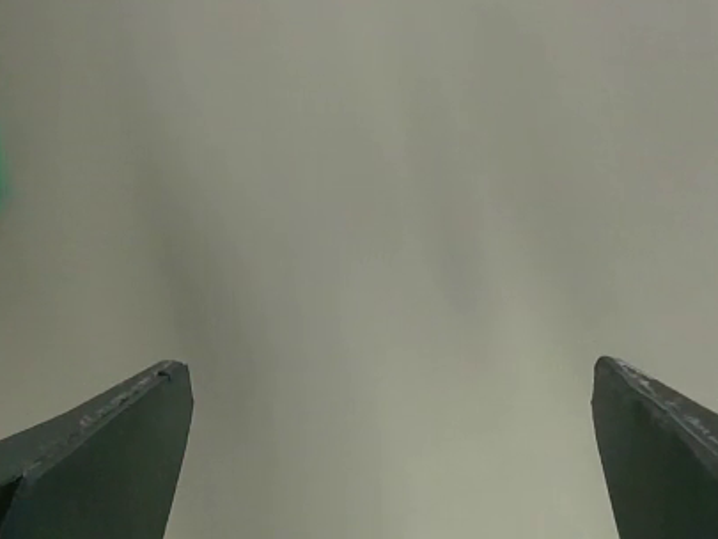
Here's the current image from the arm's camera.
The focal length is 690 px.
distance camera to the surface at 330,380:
13.1 inches
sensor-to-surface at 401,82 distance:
13.5 inches
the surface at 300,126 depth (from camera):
13.5 inches
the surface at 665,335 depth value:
13.1 inches
